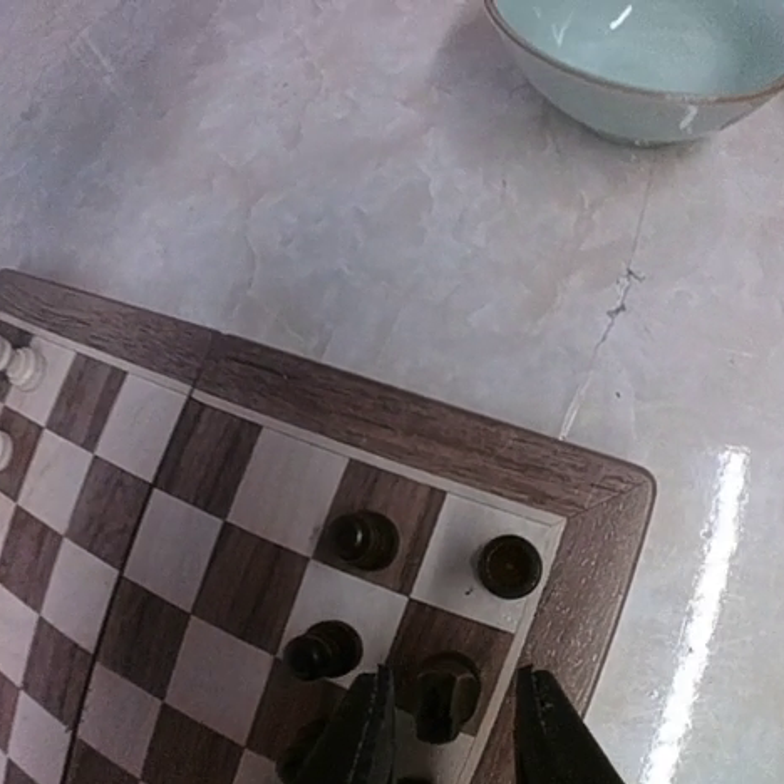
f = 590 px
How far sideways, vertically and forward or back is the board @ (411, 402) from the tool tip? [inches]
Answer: 0.4 inches to the left / 0.5 inches up / 3.5 inches forward
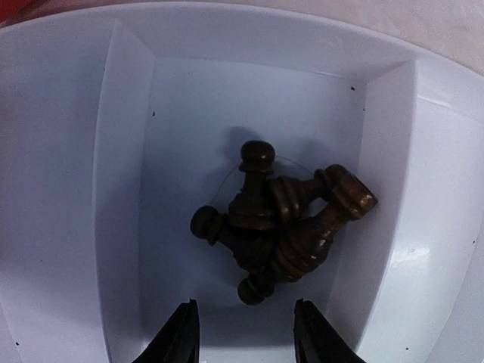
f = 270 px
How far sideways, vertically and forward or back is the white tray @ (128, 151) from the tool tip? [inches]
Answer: 1.5 inches to the left / 2.4 inches up / 0.6 inches forward
